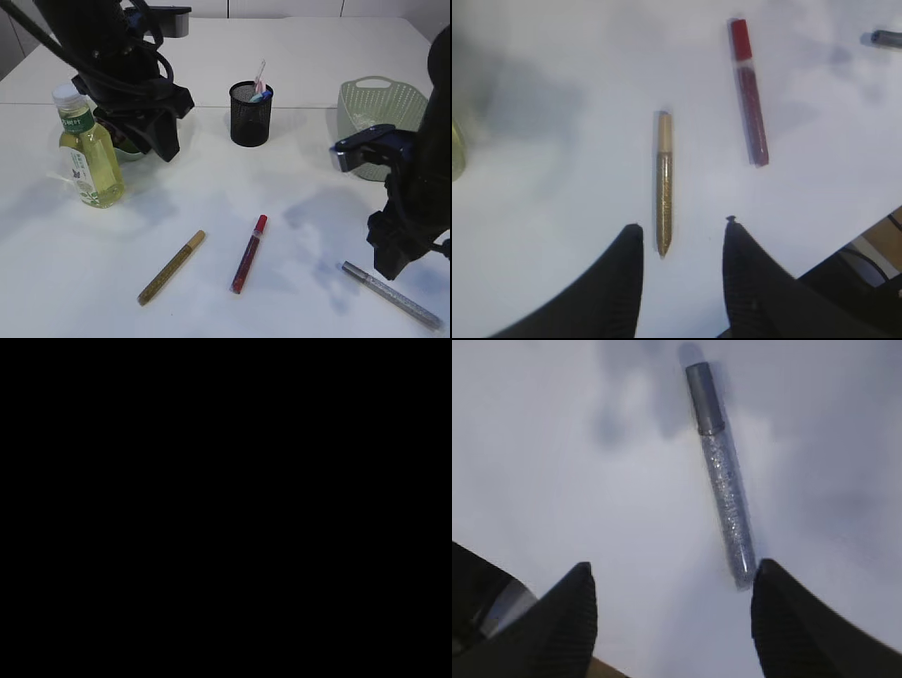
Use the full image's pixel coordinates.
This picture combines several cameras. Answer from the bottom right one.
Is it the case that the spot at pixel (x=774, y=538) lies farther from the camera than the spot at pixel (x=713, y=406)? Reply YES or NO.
YES
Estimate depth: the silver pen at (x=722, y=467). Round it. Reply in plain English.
In camera coordinates, the silver pen at (x=722, y=467) has a depth of 0.20 meters.
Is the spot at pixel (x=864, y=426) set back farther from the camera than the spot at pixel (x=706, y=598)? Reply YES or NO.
NO
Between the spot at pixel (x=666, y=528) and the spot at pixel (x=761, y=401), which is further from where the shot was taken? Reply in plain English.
Measured from the camera, the farther of the spot at pixel (x=761, y=401) and the spot at pixel (x=666, y=528) is the spot at pixel (x=666, y=528).
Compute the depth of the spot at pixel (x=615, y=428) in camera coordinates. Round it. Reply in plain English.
Along the camera's viewing axis, the spot at pixel (x=615, y=428) is 0.20 meters out.
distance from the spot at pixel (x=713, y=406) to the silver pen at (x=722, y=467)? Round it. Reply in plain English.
The estimated distance from the silver pen at (x=722, y=467) to the spot at pixel (x=713, y=406) is 0.03 meters.
